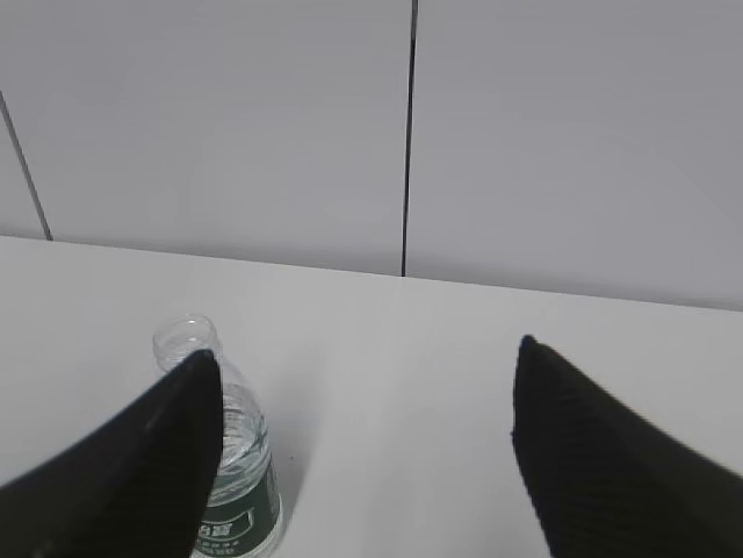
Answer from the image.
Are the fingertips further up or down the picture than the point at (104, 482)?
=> Up
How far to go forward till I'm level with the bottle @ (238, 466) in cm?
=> 13.1 cm
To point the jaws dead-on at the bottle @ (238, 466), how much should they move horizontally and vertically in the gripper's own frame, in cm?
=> Left: 6.6 cm / down: 15.1 cm
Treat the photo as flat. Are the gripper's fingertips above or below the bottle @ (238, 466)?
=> Above
